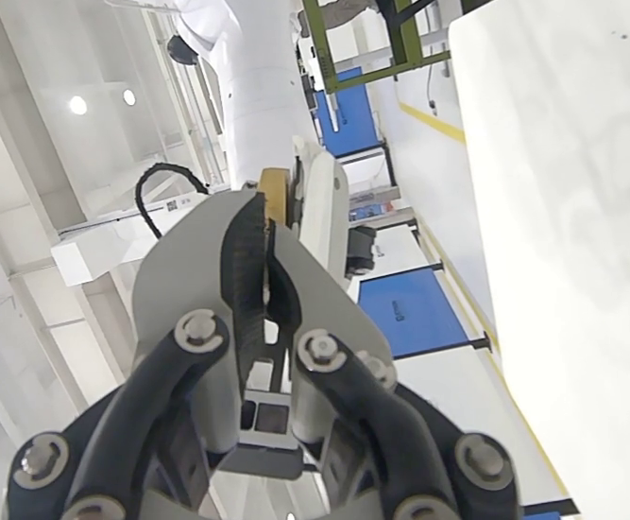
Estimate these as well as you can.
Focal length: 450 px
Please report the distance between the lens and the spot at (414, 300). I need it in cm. About 442.4 cm.
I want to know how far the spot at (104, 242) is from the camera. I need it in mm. About 3786 mm.
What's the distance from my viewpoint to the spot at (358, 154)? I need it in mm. About 6293 mm.
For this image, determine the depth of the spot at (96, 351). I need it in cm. About 394.1 cm.
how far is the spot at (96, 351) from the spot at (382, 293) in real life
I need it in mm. About 2763 mm.
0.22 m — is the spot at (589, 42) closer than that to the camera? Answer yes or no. No.
